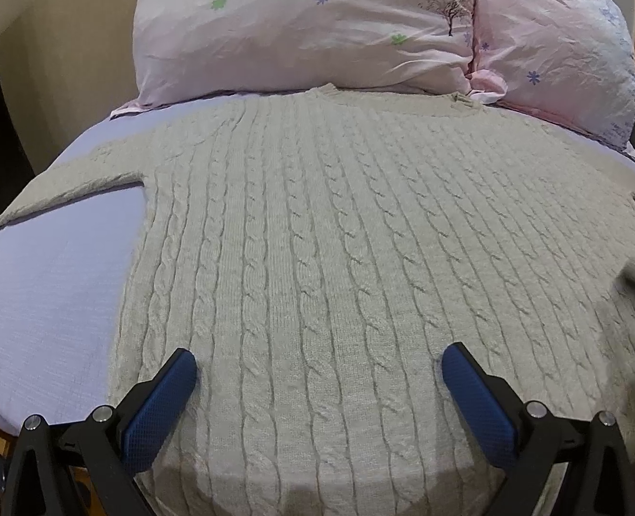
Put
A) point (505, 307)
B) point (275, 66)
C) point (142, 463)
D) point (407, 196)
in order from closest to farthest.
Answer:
point (142, 463) < point (505, 307) < point (407, 196) < point (275, 66)

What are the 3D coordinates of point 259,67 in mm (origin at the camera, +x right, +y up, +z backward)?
(-77, 254, -332)

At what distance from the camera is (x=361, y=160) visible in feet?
0.700

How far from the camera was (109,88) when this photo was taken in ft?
1.516

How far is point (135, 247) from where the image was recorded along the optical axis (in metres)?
0.148

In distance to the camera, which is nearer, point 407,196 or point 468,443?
point 468,443

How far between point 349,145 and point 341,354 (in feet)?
0.580

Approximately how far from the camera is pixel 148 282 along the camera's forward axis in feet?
0.433

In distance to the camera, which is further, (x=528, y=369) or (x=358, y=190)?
(x=358, y=190)

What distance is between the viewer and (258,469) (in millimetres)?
82

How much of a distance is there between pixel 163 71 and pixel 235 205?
0.341 metres

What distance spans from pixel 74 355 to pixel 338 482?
0.479 feet

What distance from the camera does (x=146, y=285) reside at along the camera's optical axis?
0.131m

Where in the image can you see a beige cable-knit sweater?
(345, 251)

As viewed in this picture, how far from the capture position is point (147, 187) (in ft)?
0.626

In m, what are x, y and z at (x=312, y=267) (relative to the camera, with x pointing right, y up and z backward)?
(-0.002, -0.005, -0.142)

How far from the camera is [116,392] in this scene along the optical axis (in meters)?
0.094

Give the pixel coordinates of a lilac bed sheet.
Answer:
(42, 289)

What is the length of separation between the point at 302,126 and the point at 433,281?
19.6cm
